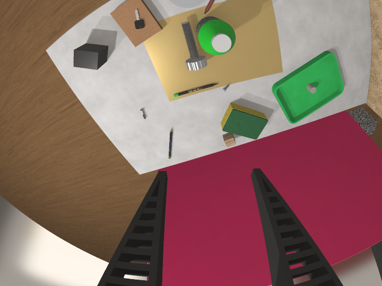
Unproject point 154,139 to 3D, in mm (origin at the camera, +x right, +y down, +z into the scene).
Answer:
(-115, -11, 605)

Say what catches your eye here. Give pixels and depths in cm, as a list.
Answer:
- block [90, 56]: 36.1 cm
- bottle [218, 39]: 26.4 cm
- pen [194, 89]: 48.8 cm
- bolt [194, 59]: 41.0 cm
- sponge [243, 121]: 51.7 cm
- key [138, 22]: 35.4 cm

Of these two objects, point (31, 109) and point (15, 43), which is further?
point (31, 109)

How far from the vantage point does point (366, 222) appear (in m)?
0.370

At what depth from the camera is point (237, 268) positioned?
0.466 m

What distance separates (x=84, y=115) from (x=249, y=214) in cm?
144.2

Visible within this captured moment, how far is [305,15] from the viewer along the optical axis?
1.144 feet

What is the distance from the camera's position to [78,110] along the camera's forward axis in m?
1.395

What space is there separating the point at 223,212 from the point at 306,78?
496mm

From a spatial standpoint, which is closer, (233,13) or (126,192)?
(233,13)

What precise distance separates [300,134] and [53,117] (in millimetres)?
1833

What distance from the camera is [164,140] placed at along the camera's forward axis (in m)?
0.607

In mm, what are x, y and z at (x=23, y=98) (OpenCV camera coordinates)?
(-1515, -401, 1267)

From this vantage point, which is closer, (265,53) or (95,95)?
(265,53)

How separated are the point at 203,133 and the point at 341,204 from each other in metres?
0.500

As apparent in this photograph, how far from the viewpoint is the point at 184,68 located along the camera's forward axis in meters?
0.457

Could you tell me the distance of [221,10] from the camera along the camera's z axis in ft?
1.184

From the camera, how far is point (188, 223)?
643 millimetres
